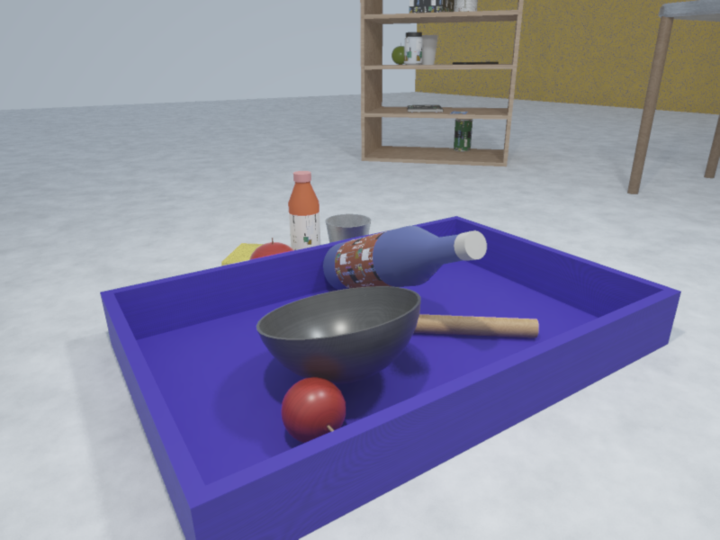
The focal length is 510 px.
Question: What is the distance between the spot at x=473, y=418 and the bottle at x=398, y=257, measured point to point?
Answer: The estimated distance from the bottle at x=398, y=257 to the spot at x=473, y=418 is 21.5 centimetres.

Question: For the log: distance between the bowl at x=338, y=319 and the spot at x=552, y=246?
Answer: From the bowl at x=338, y=319 to the spot at x=552, y=246 it is 56.6 centimetres.

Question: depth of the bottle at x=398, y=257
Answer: Seen from the camera, the bottle at x=398, y=257 lies at a depth of 61.0 centimetres.

